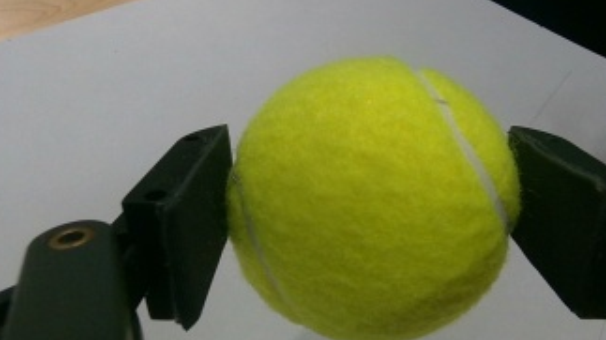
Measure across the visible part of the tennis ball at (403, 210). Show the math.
Real size ≈ 6.4 cm
Edge pixels: (237, 158), (507, 244)
Size in the image = √((507 − 237)² + (244 − 158)²) = 283 px
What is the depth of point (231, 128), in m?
0.253
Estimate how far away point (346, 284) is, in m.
0.082
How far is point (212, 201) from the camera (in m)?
0.094
